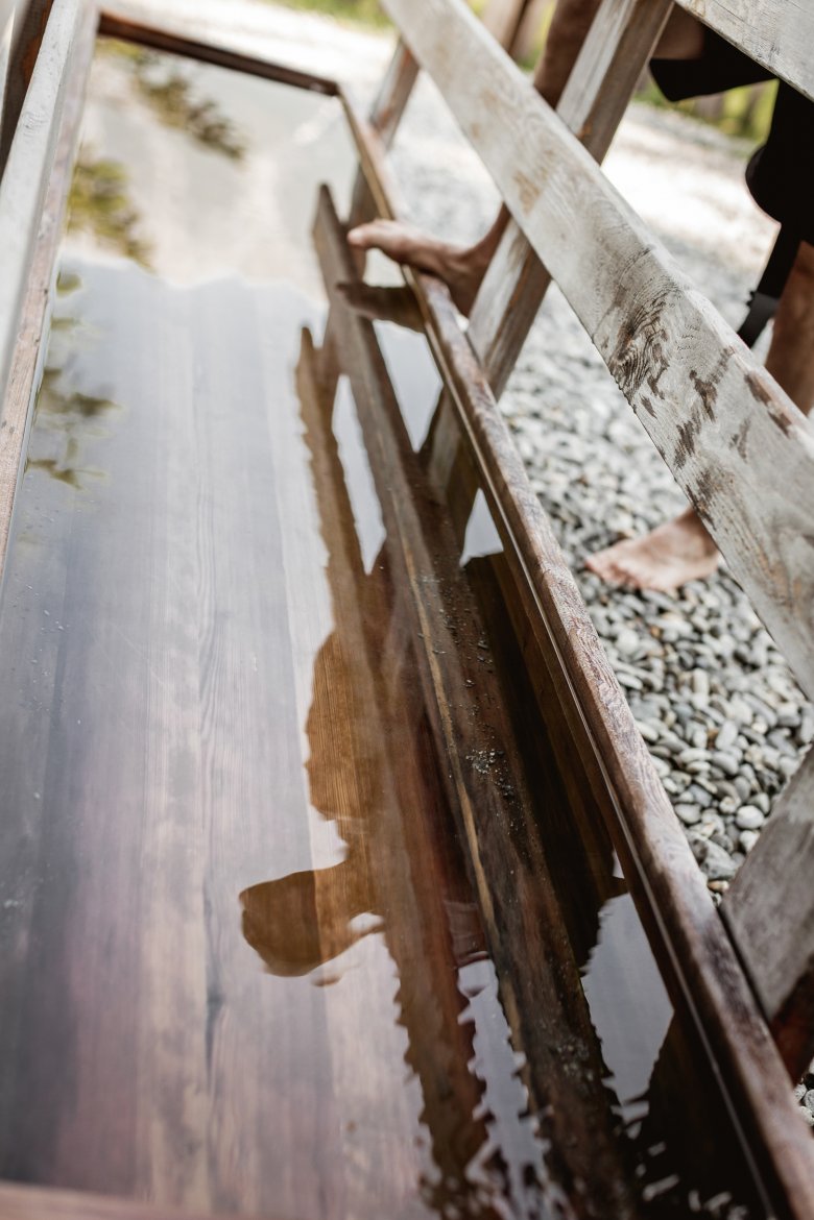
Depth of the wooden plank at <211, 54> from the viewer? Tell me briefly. 4.26 m, roughly.
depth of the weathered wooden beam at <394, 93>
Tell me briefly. Depth: 4.14 m.
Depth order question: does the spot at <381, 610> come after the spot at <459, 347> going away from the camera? No
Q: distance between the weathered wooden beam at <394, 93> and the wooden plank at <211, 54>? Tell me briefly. Straight line: 0.57 m.
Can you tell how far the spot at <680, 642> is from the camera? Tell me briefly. Close to 2.78 m.
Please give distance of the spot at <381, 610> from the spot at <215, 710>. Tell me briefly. Straight line: 0.37 m.
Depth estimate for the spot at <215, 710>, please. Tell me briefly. Somewhere near 2.14 m.
